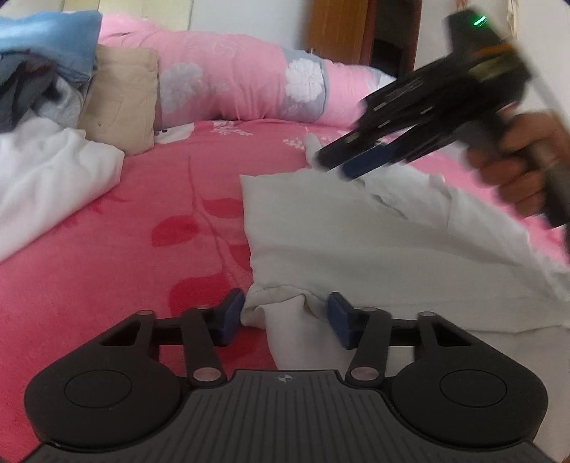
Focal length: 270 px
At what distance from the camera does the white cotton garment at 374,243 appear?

20.4 centimetres.

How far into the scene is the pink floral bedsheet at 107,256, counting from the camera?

17.1 centimetres.

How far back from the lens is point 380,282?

17.3 centimetres.

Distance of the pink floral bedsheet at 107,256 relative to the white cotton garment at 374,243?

21.0 centimetres.

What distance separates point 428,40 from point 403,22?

74.3 centimetres.

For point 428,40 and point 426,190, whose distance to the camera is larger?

Point 428,40.

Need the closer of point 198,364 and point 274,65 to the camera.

Point 198,364.

